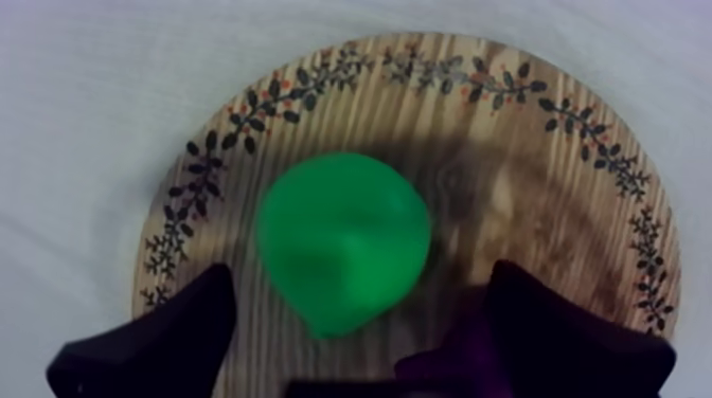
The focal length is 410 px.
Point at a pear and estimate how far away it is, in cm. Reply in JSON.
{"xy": [345, 238], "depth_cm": 14.4}
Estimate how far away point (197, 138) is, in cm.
19.4
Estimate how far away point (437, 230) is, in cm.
20.7
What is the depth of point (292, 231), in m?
0.148
